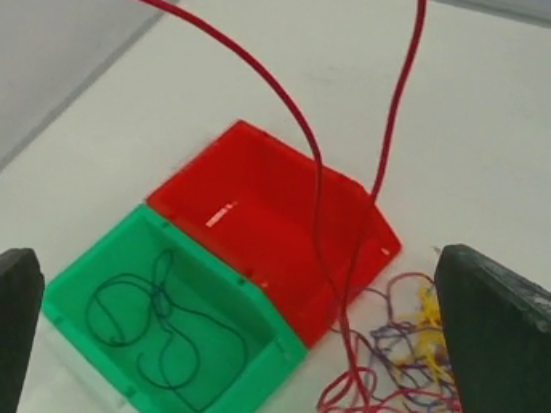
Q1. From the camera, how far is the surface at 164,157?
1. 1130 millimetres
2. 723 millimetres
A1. 2. 723 millimetres

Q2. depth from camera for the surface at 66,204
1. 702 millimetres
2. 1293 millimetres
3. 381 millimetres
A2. 1. 702 millimetres

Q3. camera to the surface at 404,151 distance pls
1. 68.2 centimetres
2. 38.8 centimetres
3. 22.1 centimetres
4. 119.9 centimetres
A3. 1. 68.2 centimetres

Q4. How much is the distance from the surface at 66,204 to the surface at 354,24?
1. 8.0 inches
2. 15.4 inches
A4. 2. 15.4 inches

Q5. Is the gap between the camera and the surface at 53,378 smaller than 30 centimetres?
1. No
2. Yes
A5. 1. No

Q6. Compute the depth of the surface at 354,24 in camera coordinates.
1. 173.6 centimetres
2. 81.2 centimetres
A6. 2. 81.2 centimetres

